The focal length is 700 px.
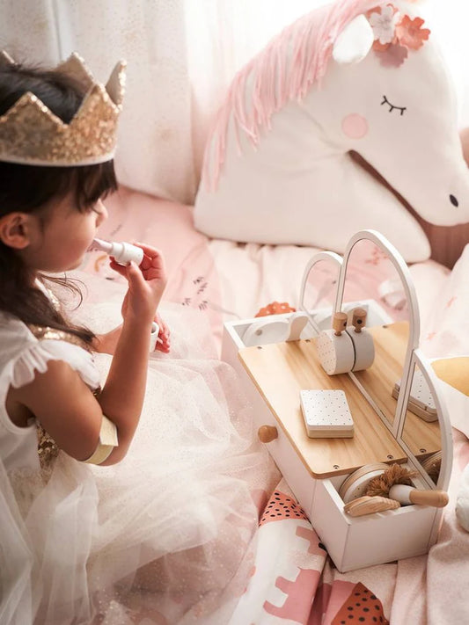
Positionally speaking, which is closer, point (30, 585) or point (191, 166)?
point (30, 585)

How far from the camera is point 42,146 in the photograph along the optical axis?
27.5 inches

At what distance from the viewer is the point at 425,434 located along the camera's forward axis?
99cm

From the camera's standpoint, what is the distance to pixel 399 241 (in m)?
1.56

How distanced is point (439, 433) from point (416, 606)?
23 centimetres

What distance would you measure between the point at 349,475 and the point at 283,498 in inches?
5.0

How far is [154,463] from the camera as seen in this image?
0.96 m

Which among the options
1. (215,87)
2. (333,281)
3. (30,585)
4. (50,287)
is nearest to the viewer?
(30,585)

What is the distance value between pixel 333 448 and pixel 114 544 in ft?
1.10

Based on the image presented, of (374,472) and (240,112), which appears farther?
(240,112)

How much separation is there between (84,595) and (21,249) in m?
0.43

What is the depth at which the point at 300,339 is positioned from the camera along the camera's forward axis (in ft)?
4.08

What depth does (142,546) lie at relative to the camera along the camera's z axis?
2.89ft

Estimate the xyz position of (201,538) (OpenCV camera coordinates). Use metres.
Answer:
(-0.04, 0.29, 0.89)

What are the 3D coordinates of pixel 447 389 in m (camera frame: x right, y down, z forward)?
(0.35, 0.13, 1.14)

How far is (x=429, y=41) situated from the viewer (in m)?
1.36

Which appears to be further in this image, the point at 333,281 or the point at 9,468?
the point at 333,281

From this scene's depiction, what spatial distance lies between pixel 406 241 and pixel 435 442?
689 millimetres

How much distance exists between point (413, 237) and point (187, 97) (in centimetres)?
64

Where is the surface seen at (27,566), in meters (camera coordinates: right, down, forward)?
(-0.25, 0.30, 0.83)

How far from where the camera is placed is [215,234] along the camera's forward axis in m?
1.67

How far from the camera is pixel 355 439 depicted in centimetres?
103

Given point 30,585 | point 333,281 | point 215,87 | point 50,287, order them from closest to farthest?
point 30,585 < point 50,287 < point 333,281 < point 215,87
